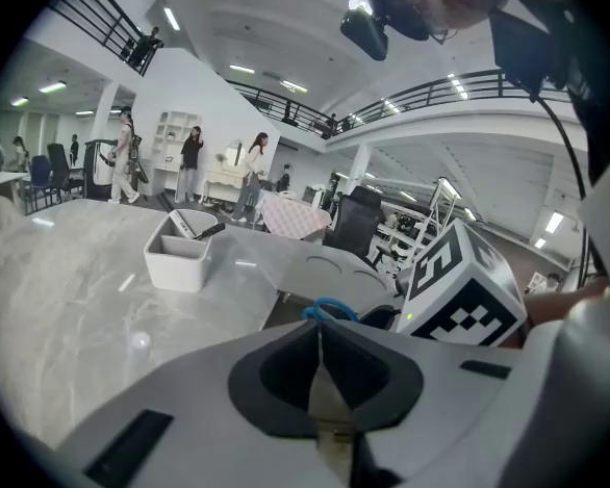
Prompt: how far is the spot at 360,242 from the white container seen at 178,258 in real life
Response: about 158 centimeters

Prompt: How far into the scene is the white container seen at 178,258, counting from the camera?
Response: about 18 centimeters

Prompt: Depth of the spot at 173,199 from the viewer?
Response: about 270 centimeters

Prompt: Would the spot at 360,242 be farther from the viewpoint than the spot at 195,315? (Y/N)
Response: Y

